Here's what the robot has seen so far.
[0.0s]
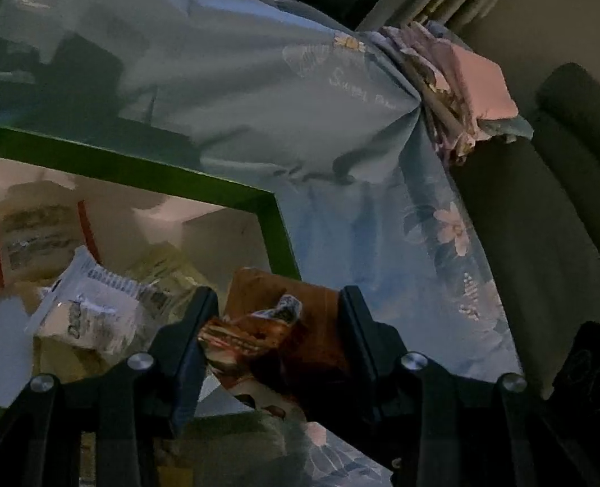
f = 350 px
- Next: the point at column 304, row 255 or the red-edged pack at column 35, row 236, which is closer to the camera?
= red-edged pack at column 35, row 236
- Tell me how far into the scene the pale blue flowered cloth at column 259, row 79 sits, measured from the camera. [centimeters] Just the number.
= 43.9
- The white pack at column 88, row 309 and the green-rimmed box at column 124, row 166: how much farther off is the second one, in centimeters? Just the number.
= 9.0
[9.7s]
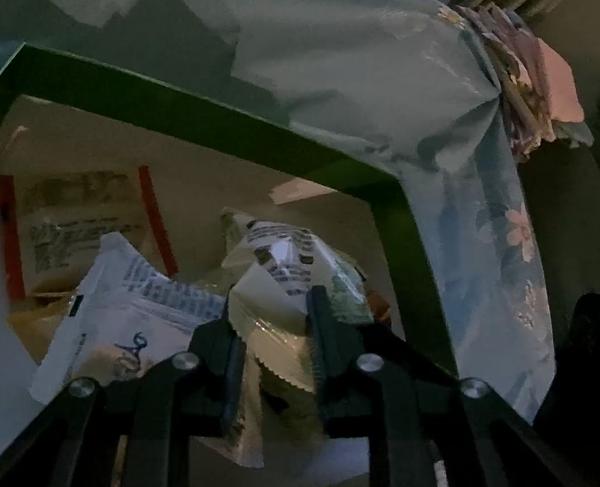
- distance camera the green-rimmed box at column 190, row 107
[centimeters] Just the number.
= 16.9
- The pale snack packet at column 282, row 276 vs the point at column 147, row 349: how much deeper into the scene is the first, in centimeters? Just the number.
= 3.0
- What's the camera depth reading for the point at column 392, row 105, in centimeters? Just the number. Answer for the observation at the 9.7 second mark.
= 42.8
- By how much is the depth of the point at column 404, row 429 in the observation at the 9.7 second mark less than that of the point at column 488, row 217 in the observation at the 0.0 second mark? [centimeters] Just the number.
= 68.6
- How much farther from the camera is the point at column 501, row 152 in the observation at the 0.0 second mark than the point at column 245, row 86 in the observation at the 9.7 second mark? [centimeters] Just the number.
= 45.8
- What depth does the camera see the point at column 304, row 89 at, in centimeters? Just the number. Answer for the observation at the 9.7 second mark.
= 34.7
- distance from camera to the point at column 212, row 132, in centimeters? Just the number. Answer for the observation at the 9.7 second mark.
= 18.8
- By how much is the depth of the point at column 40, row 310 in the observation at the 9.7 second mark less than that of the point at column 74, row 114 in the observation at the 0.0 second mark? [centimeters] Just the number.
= 20.7
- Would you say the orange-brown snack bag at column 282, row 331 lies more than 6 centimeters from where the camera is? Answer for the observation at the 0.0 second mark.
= Yes
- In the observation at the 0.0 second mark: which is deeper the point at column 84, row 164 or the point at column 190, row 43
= point at column 190, row 43
